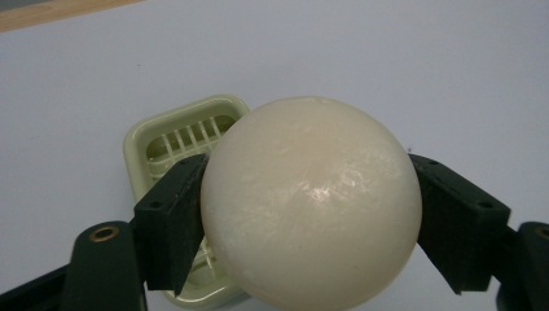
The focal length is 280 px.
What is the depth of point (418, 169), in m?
0.086
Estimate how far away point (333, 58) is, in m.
0.262
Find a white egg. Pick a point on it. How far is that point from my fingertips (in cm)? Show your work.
Where the fingertips would meet: at (298, 174), depth ≈ 11.4 cm
White egg: at (311, 197), depth ≈ 7.2 cm
Ahead = object depth − fingertip depth = 7.2 − 11.4 = -4.2 cm
Right of the fingertips ≈ 0.0 cm
Down from the fingertips ≈ 0.3 cm
Total distance = √(ahead² + right² + down²) = √((-4.2)² + 0.0² + 0.3²) = 4.2 cm
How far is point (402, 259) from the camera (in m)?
0.075
